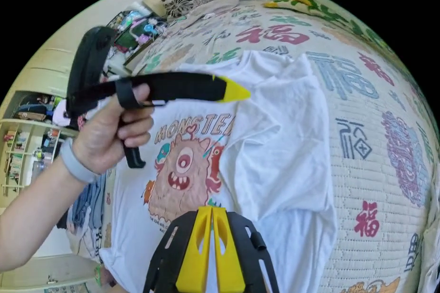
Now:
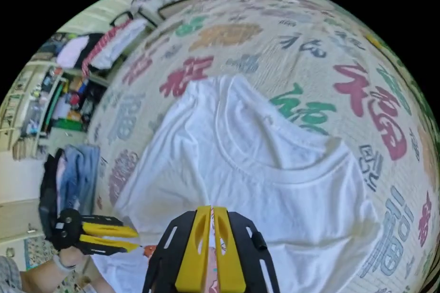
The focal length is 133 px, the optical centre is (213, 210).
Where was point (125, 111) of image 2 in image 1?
hidden
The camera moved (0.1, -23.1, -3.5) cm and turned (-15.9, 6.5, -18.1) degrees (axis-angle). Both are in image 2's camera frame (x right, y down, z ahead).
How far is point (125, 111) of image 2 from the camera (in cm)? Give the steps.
Same point in image 1: hidden, so can't triangulate
Estimated depth ~ 25.4 cm
